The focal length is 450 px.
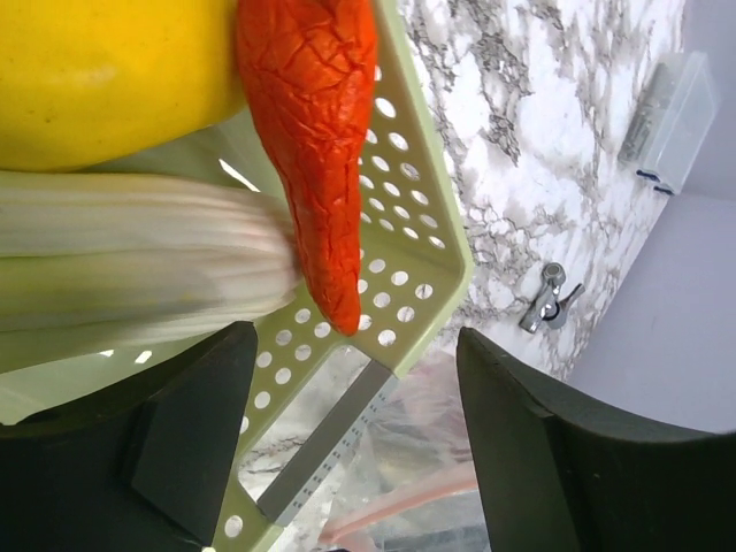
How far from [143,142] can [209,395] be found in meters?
0.072

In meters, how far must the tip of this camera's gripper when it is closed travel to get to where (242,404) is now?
0.040

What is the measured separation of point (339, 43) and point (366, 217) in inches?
5.02

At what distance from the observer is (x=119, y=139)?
0.116 m

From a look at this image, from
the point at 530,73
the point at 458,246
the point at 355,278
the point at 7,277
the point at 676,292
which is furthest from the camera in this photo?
the point at 676,292

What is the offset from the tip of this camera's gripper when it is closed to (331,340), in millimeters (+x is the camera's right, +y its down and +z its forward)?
(-13, 10, 72)

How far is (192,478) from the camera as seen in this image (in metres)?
0.099

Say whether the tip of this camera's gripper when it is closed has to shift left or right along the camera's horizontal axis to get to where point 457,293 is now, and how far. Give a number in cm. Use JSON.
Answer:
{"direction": "right", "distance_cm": 4.8}

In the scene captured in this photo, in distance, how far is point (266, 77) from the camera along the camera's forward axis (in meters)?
0.118

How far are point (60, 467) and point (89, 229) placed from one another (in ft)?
0.245

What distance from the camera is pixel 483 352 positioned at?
11.5cm

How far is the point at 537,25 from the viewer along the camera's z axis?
325 millimetres

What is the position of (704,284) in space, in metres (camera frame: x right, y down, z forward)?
(0.589, 0.006, 0.786)

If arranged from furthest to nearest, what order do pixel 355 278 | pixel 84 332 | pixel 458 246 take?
1. pixel 458 246
2. pixel 355 278
3. pixel 84 332

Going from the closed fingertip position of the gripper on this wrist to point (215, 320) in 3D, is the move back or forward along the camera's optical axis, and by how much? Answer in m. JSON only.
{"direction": "forward", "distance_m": 0.019}

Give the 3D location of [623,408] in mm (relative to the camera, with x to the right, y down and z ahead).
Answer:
(442, 222, 780)

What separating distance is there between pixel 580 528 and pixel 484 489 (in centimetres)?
4.9

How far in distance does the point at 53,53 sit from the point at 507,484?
13.2 centimetres

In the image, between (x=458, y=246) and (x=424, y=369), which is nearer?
(x=458, y=246)

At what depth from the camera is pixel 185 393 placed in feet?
0.309

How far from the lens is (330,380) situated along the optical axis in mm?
312

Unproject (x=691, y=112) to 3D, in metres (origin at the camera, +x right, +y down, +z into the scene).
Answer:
(0.400, -0.211, 0.555)

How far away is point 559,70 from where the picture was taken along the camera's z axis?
14.60 inches

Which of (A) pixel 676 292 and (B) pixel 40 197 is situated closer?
(B) pixel 40 197

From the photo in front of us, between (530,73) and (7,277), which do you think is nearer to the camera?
(7,277)

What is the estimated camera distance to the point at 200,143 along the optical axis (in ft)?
0.603

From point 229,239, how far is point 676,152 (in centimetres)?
62.3
